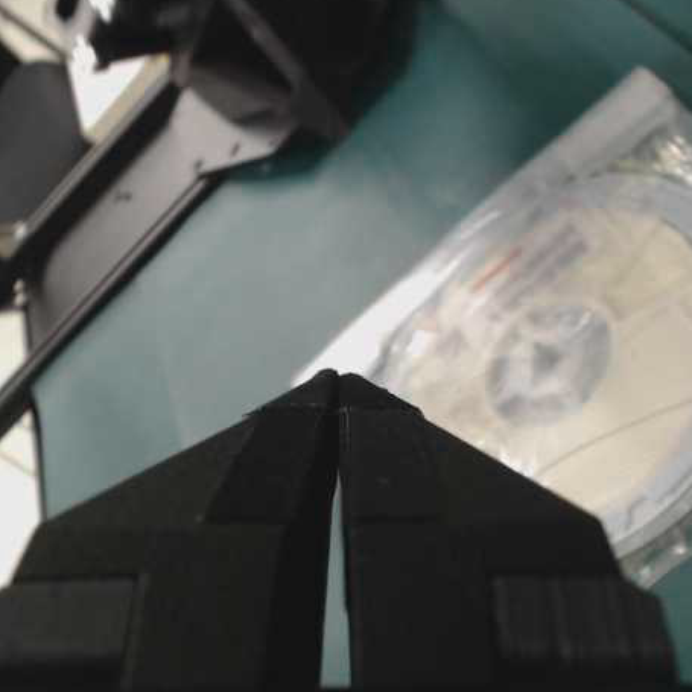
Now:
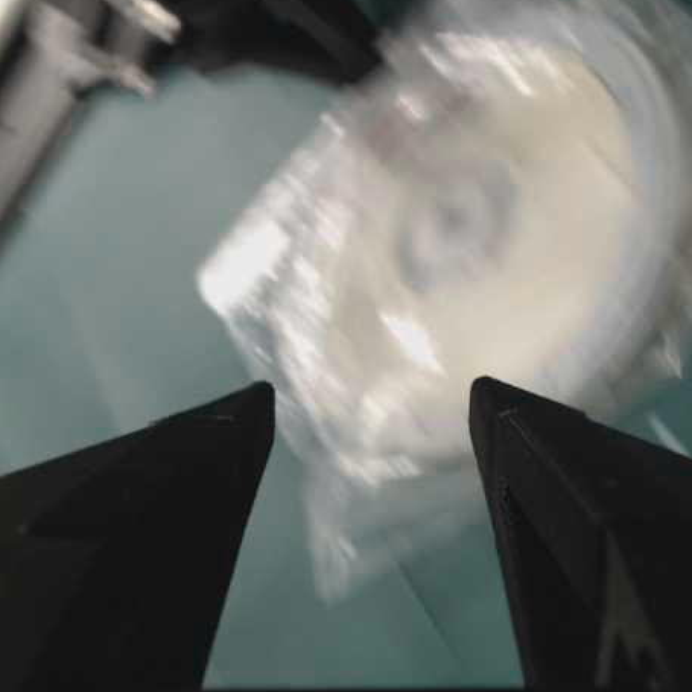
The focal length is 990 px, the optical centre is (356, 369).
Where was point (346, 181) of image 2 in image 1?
[450, 305]
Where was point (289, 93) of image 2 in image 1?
[406, 216]
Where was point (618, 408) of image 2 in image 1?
[684, 556]
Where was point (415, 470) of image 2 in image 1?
hidden
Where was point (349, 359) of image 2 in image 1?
hidden
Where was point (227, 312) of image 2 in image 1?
hidden
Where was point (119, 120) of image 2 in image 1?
[239, 212]
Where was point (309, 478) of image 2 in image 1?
hidden
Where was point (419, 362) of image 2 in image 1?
hidden
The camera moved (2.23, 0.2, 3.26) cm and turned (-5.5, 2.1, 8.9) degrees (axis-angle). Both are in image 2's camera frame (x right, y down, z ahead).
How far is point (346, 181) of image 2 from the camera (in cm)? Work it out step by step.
Same point in image 1: (450, 305)
Lens distortion: small
Corrected for the turn = (450, 305) rotated by (5.5, -2.1, -8.9) degrees = (396, 198)
Disparity in x = 396 − 346 = 50 px
Pixels from centre = 396 − 356 = 40 px
Depth = (focal length × move right − pixels from centre × move ahead) ÷ disparity = (990 × 2.23 − 40 × 3.26) ÷ 50 = (2207.7 − 130.4) ÷ 50 = 2077.3 ÷ 50 = 41.5 cm
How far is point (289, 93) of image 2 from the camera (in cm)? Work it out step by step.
Same point in image 1: (406, 216)
Lens distortion: small
Corrected for the turn = (406, 216) rotated by (5.5, -2.1, -8.9) degrees = (338, 114)
Disparity in x = 338 − 289 = 49 px
Pixels from centre = 338 − 356 = -18 px
Depth = (focal length × move right − pixels from centre × move ahead) ÷ disparity = (990 × 2.23 − (-18) × 3.26) ÷ 49 = (2207.7 − (-58.68)) ÷ 49 = 2266.38 ÷ 49 = 46.3 cm
